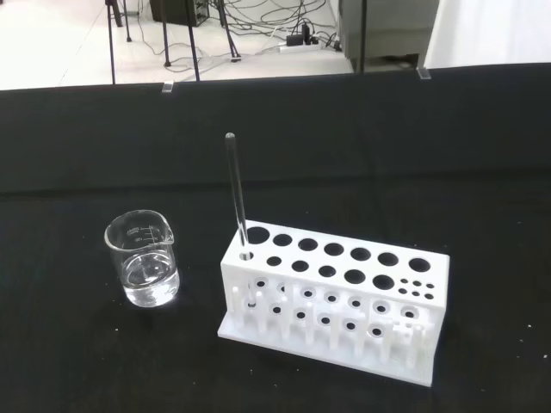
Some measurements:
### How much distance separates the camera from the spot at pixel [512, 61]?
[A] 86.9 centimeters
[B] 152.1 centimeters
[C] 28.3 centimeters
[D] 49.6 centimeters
B

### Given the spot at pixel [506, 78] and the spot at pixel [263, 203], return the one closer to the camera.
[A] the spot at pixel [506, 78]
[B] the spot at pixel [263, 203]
B

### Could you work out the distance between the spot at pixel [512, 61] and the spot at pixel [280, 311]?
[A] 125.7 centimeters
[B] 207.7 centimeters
A

